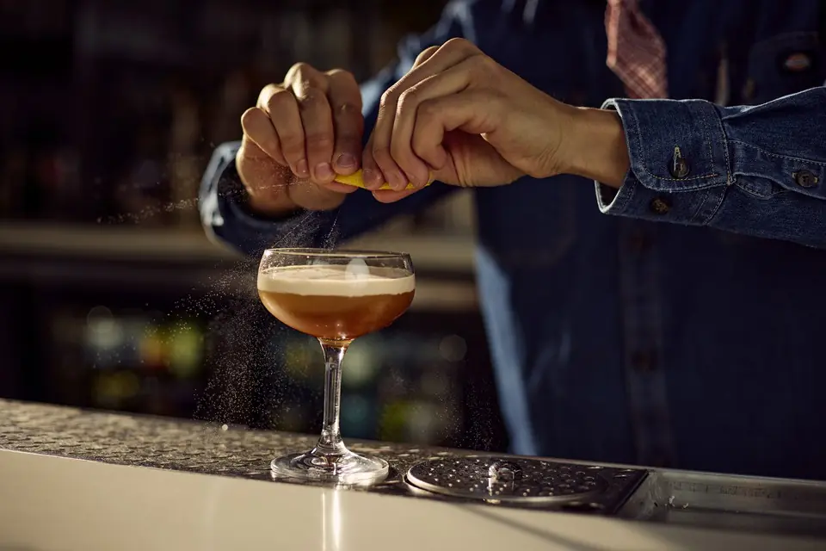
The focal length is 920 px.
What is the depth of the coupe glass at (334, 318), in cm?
83.0
